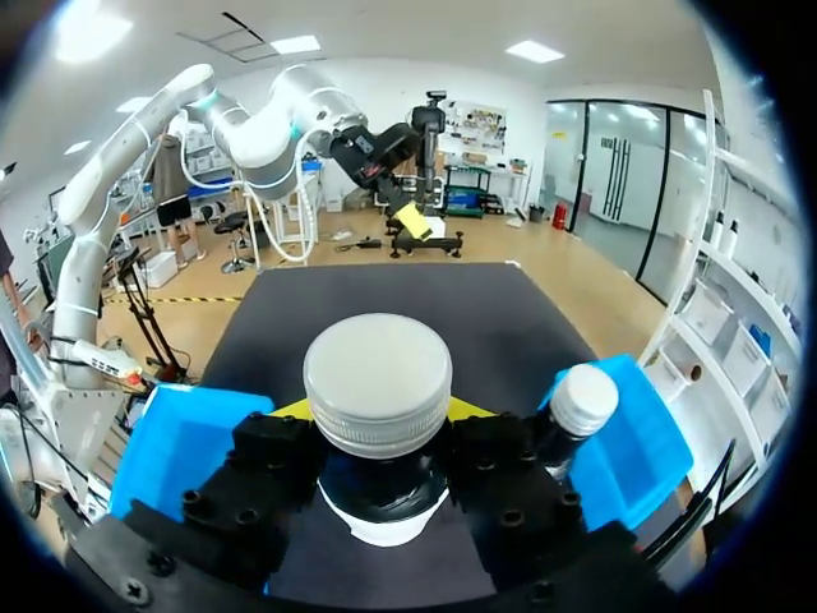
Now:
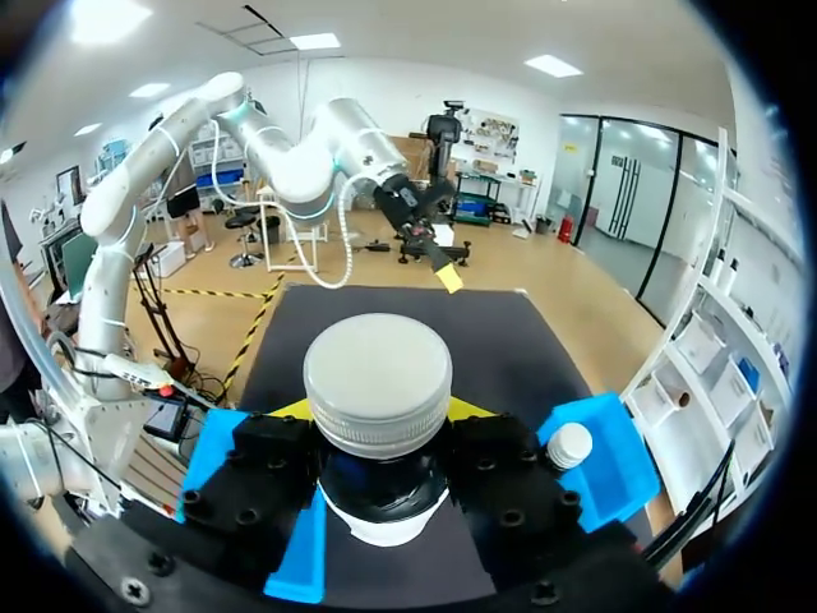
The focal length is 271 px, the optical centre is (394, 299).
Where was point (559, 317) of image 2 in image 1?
[559, 302]
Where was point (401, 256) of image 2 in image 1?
[393, 250]
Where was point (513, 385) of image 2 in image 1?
[508, 355]
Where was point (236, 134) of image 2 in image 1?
[206, 120]
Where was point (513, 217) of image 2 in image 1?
[506, 207]
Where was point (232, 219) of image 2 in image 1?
[221, 224]
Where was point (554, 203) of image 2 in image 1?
[546, 191]
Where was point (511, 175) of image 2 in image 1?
[501, 165]
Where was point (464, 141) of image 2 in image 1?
[450, 133]
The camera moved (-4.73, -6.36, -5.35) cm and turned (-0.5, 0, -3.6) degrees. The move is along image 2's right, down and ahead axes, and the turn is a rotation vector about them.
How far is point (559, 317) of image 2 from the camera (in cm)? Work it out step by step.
In image 1: (559, 302)
Lens distortion: too large to triangulate
Depth ~ 202.0 cm
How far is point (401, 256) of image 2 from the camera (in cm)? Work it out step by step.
In image 1: (393, 250)
Lens distortion: small
With the camera's turn undone = (393, 250) rotated by (0.5, 0, 3.6) degrees = (396, 248)
Shift in y = 248 - 256 = -8 px, too small to triangulate
Depth ~ 263.4 cm
